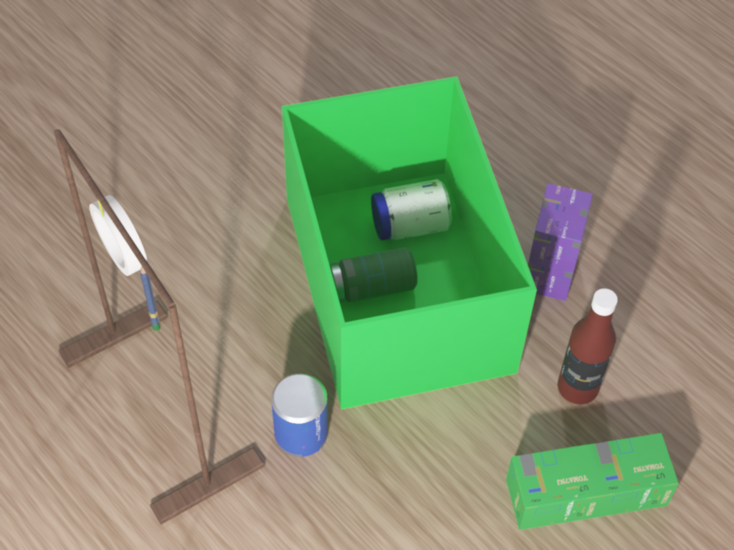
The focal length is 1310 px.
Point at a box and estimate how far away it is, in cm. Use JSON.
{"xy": [590, 480], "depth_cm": 170.5}
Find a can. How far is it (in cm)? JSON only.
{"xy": [299, 415], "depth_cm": 170.9}
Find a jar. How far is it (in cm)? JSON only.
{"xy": [411, 210], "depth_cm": 194.2}
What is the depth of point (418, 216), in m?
1.95
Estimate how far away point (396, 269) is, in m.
1.90
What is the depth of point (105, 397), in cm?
184.3
